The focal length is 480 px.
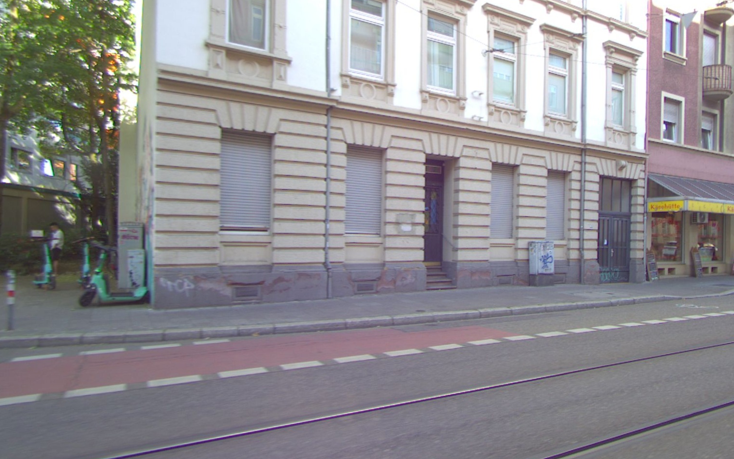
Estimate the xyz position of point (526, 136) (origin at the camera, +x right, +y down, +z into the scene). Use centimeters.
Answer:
(476, -268, 1395)

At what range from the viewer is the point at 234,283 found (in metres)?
10.2

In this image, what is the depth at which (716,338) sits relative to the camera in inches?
269

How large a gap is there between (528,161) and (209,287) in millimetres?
9704

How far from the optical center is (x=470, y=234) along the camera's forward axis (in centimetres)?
1318

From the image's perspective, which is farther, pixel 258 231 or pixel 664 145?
pixel 664 145

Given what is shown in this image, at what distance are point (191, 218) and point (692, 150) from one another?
18.7 metres

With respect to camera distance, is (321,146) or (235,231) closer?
(235,231)

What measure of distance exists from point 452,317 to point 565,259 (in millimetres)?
7500

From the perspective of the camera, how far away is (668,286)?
14.5 metres

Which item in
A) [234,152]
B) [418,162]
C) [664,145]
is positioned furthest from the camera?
[664,145]

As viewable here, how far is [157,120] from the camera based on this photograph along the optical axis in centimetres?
948

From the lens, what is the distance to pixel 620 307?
10192mm

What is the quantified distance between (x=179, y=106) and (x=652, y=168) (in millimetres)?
16000

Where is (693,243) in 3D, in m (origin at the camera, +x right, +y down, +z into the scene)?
(13.11, 0.53, 18.35)

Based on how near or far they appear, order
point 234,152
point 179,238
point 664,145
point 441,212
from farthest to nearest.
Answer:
point 664,145 > point 441,212 > point 234,152 > point 179,238

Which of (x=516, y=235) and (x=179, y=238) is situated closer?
(x=179, y=238)

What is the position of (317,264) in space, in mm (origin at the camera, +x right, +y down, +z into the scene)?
(-1115, 778, 10998)

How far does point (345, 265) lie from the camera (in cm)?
1149

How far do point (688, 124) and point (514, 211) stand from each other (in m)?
9.87

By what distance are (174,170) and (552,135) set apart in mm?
10613

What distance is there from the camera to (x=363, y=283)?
1171cm

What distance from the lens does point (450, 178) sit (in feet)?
43.2
